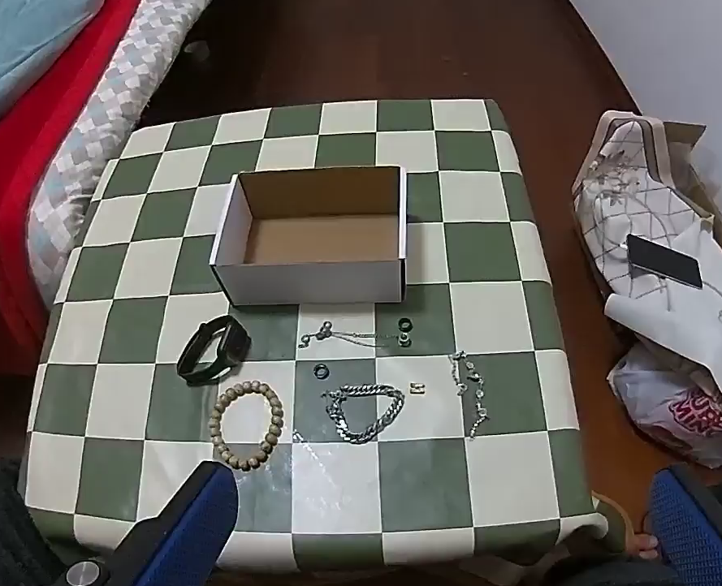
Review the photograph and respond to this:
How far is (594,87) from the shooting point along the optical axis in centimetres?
139.0

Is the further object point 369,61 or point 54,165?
point 369,61

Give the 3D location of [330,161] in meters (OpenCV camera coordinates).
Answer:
(-0.040, -0.162, 0.607)

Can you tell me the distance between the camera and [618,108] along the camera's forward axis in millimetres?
1293

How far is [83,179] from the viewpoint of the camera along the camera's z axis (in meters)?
0.660

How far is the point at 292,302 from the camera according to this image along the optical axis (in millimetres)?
498

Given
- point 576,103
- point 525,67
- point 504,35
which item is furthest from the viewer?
point 504,35

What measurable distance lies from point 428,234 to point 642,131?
59.0cm

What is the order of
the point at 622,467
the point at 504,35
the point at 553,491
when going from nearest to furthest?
the point at 553,491 < the point at 622,467 < the point at 504,35

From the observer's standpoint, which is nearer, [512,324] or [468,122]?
[512,324]

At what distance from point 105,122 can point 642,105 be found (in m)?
1.301

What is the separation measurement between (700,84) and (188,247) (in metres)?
1.094

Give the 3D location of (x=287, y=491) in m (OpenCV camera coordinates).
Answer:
(-0.066, 0.167, 0.402)

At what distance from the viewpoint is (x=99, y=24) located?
0.850 meters

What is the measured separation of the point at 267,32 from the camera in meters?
1.655

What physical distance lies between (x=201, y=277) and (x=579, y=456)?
1.383 ft

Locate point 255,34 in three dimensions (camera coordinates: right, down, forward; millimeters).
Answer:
(-422, -955, 1663)

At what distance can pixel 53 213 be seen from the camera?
602mm

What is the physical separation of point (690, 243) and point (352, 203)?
674 mm

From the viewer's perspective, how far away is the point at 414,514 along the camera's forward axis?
383 mm

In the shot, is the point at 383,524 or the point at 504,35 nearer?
the point at 383,524

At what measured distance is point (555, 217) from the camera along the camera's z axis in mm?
1100

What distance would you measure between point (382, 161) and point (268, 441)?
35.6 centimetres
